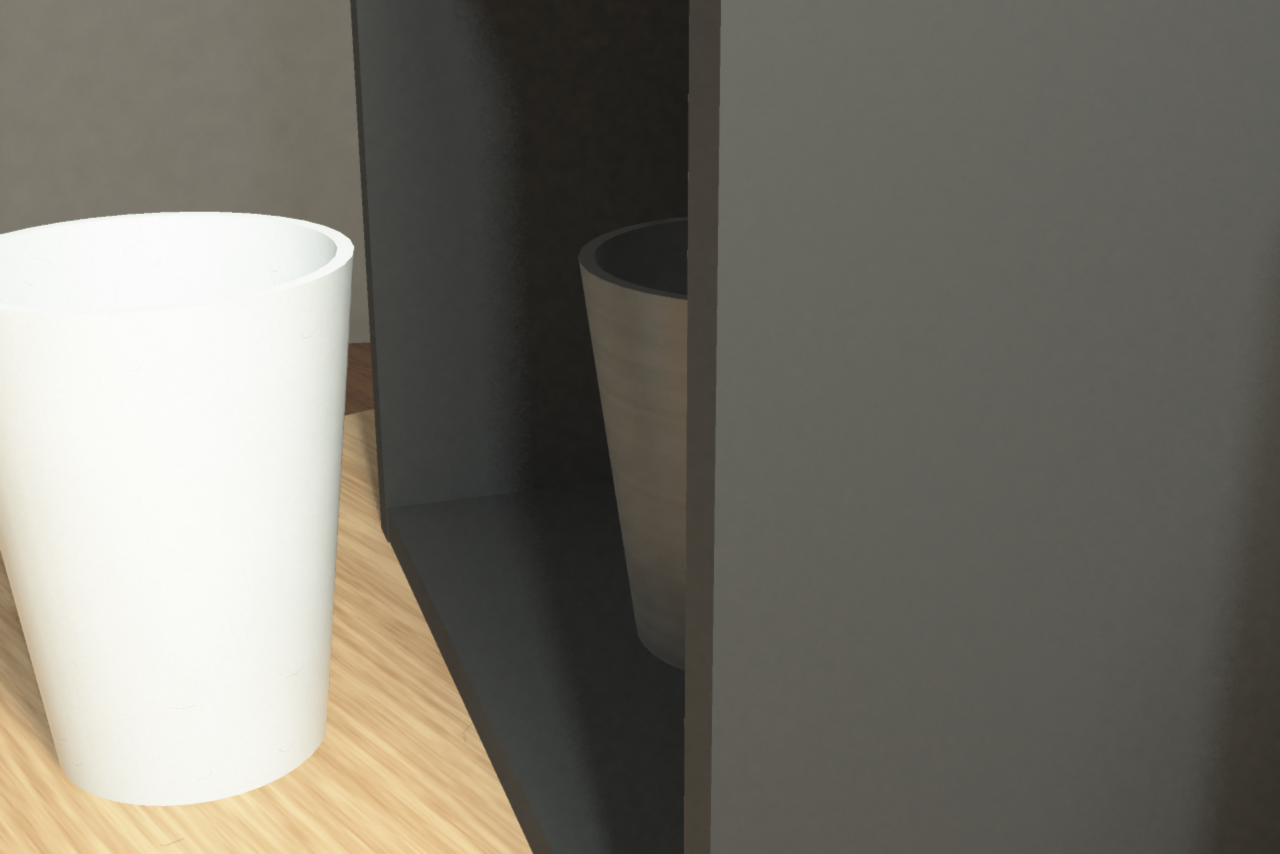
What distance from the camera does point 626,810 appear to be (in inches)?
11.83

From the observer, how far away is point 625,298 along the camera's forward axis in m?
0.318

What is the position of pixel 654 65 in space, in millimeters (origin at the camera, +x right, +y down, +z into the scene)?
(4, -88, 416)

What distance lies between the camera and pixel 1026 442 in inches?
7.78

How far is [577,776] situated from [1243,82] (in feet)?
0.578

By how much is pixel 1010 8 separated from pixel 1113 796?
102mm

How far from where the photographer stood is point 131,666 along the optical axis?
12.04 inches

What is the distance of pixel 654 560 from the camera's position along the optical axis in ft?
1.123

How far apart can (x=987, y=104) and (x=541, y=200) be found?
0.244 m

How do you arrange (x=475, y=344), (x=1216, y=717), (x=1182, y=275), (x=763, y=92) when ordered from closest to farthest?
1. (x=763, y=92)
2. (x=1182, y=275)
3. (x=1216, y=717)
4. (x=475, y=344)

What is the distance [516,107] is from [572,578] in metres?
0.113

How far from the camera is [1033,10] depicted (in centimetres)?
18.0

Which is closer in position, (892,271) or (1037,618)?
(892,271)

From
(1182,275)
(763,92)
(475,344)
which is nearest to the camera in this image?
(763,92)

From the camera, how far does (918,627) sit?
20.1 cm

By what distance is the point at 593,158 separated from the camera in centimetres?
41.9

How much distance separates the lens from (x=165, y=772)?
0.316 metres

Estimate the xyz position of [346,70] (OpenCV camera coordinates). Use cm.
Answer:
(-60.3, -73.2, 352.0)

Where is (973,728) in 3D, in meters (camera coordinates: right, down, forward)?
(0.041, 0.037, 0.209)

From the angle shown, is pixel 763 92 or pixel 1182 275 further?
pixel 1182 275

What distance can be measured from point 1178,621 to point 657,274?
17.6 centimetres

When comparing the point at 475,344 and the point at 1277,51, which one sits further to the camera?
the point at 475,344

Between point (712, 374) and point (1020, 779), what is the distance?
0.070 meters
